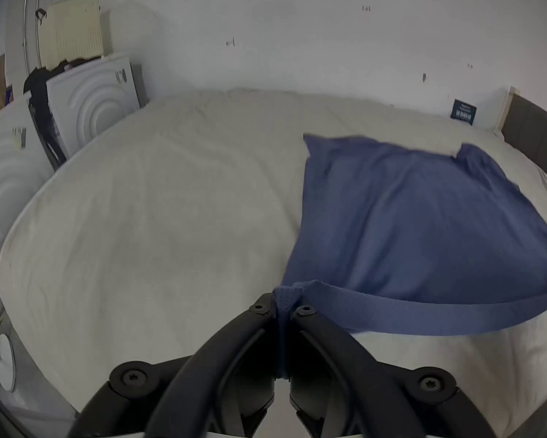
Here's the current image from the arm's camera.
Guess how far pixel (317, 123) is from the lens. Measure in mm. 534mm
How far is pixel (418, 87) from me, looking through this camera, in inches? 28.3in
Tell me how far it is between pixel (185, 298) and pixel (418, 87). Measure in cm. 120.5cm
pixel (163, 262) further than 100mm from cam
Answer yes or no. Yes
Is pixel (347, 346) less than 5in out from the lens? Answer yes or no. Yes
